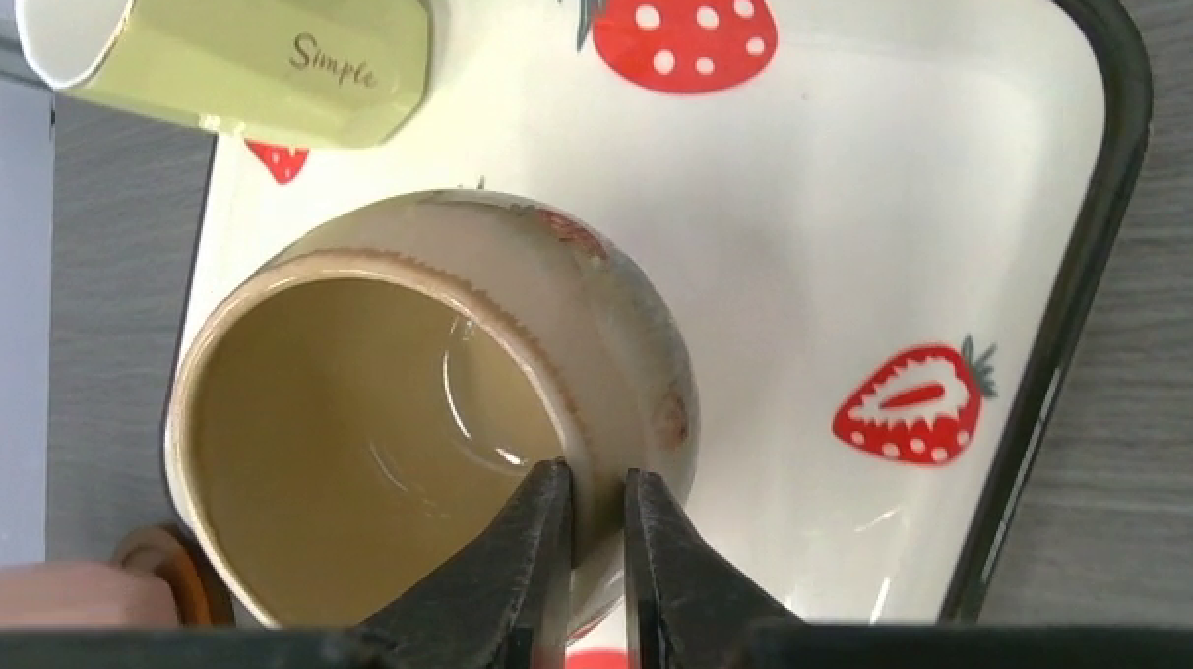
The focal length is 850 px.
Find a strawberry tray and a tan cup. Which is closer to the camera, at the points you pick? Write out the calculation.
Strawberry tray: pixel (835, 121), depth ≈ 22.8 cm
Tan cup: pixel (447, 347), depth ≈ 20.3 cm
Depths: 20.3 < 22.8
Closer: tan cup
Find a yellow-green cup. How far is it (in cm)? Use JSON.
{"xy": [233, 24], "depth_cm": 24.1}
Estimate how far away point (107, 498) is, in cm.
46.5
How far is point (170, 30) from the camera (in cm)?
23.1
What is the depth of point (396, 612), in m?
0.084
